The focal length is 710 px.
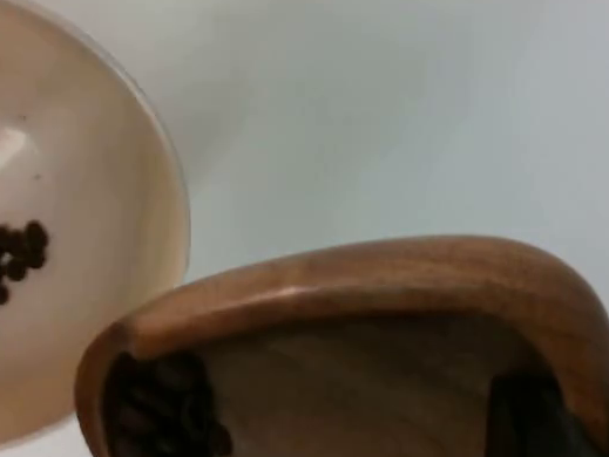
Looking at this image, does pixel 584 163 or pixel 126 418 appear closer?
pixel 126 418

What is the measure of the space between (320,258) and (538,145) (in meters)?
0.325

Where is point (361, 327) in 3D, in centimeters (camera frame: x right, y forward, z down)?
(1.0, 12.3, 1.7)

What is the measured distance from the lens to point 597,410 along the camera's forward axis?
104 mm

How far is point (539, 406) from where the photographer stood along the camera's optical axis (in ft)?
0.337

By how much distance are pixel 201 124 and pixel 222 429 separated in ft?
0.816

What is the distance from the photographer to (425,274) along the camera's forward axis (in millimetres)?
108

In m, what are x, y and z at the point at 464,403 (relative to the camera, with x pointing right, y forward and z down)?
(0.028, 0.124, 0.030)

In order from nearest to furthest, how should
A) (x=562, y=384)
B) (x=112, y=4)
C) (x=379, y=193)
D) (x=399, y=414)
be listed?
(x=562, y=384) < (x=399, y=414) < (x=112, y=4) < (x=379, y=193)

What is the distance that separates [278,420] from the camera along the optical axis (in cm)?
13.6

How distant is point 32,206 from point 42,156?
2.4 cm

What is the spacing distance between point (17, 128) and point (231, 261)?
0.120m

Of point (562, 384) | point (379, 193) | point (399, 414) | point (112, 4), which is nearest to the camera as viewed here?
point (562, 384)

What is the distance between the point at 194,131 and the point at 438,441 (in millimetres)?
266

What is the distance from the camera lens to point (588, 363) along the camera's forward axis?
0.339ft

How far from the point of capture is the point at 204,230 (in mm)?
367

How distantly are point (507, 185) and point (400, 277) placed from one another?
315 millimetres

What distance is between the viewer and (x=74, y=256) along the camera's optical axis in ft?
1.087

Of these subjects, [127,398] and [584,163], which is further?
[584,163]

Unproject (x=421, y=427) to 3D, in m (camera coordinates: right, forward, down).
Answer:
(0.021, 0.128, 0.036)

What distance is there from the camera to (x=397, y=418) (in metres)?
0.129

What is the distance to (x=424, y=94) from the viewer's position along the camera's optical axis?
39.6 cm

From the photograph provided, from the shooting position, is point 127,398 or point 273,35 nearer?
point 127,398
